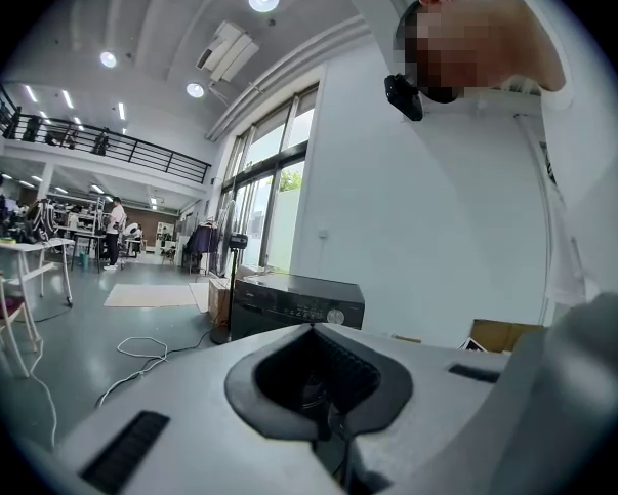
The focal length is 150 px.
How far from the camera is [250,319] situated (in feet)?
2.135

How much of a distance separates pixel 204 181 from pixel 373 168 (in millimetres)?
5767

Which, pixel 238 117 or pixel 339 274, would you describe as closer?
pixel 339 274

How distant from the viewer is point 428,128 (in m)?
0.961

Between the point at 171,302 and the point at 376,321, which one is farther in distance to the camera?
the point at 171,302

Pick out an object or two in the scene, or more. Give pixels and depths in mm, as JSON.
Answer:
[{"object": "machine", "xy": [292, 303], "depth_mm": 598}]

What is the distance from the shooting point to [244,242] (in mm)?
1491

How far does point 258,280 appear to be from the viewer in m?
0.758

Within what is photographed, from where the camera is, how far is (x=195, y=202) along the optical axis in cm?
521.2

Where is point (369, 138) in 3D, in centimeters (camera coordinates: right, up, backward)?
(60.4, 109.0, -130.9)

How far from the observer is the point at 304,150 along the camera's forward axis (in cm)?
217.1

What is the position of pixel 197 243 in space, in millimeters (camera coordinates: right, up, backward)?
(-2747, 102, -3340)

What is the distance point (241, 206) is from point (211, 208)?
1.592 meters

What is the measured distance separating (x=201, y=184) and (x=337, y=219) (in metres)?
5.335

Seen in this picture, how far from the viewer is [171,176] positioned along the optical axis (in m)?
3.760

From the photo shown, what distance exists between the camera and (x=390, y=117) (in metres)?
1.172

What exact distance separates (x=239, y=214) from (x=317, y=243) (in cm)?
249.6

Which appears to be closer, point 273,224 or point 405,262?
point 405,262
